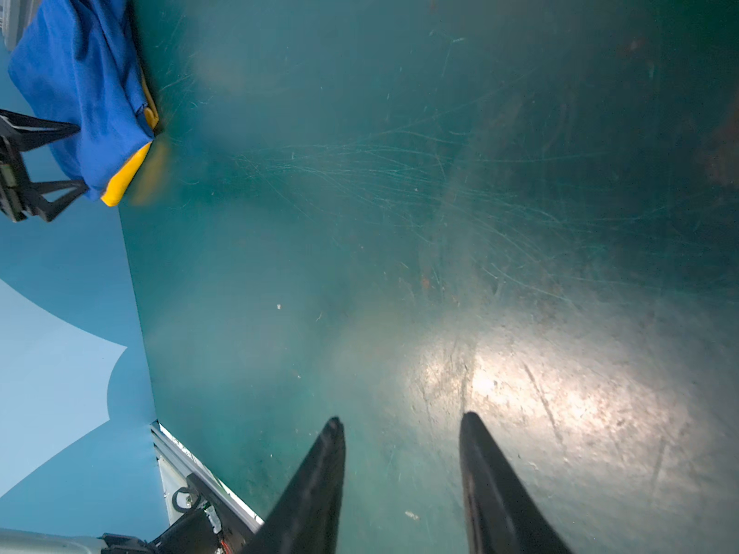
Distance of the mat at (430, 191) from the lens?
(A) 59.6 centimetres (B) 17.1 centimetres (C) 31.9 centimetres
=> (B) 17.1 centimetres
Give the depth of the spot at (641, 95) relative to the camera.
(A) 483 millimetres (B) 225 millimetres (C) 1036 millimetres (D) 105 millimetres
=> (D) 105 millimetres
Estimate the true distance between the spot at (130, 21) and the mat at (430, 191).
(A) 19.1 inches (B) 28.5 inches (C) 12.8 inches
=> (A) 19.1 inches
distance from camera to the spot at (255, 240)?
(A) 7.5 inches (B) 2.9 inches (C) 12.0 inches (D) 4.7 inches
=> (C) 12.0 inches
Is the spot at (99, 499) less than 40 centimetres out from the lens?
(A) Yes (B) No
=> (B) No
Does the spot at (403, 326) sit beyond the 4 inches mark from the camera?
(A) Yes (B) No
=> (A) Yes
